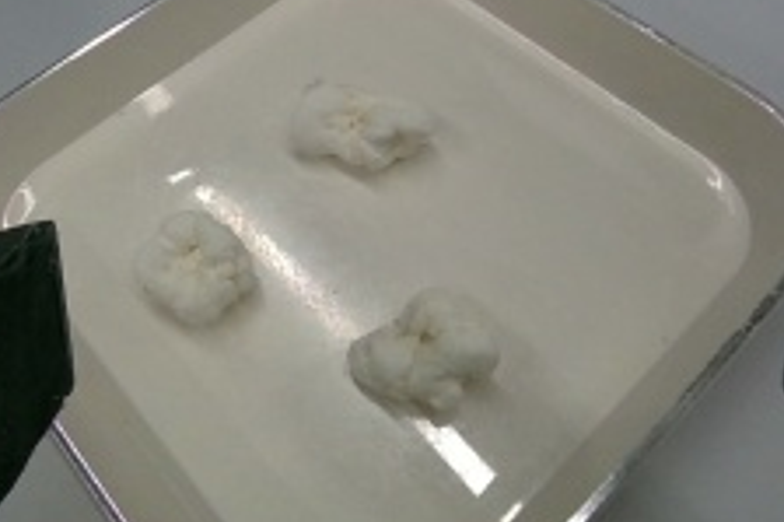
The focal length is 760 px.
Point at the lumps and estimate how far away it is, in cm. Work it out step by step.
Pixel: (425, 352)
Edge pixels: (377, 395), (484, 317)
Size in pixels = √((484 − 377)² + (395 − 317)²) = 132 px
Actual size ≈ 2.5 cm
Depth = focal length × actual size / size in pixels = 760 × 2.5 / 132 = 14.4 cm
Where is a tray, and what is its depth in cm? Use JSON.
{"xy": [698, 106], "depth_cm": 17.1}
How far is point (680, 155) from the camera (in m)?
0.175
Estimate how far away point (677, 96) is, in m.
0.174
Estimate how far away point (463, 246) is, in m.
0.167
